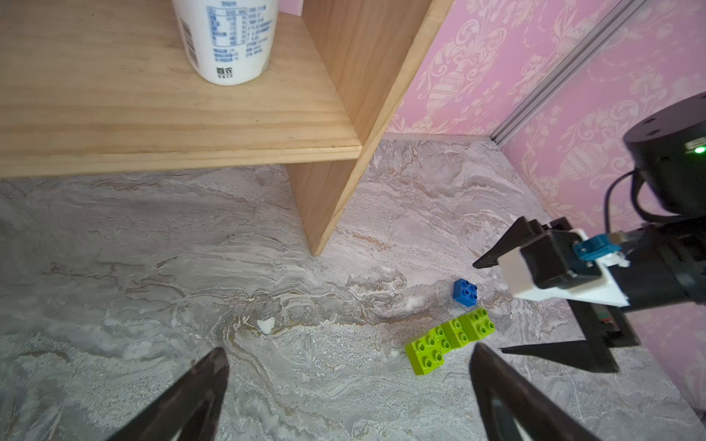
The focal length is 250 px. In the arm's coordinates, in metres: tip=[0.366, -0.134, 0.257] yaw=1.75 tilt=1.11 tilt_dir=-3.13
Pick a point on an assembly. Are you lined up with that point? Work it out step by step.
Assembly: pixel (451, 339)
Going straight down, the gripper lands at: (279, 387)
Error right in the image: about 0.213 m
Error up in the image: about 0.053 m
Image right, in the arm's axes = (cos(yaw), sin(yaw)) = (cos(1.75), sin(1.75)) = (-0.178, 0.984)
Image up, in the arm's axes = (-sin(yaw), cos(yaw)) = (-0.984, -0.178)
Move = error right * image right + error up * image up = 0.213 * (-0.178, 0.984) + 0.053 * (-0.984, -0.178) = (-0.090, 0.200) m
Target = tip + move = (0.366, -0.134) + (-0.090, 0.200) = (0.276, 0.066) m
Length of the move = sqrt((-0.090)^2 + 0.200^2) = 0.219 m
Lined up (within 0.02 m)? 0.219 >= 0.02, so no
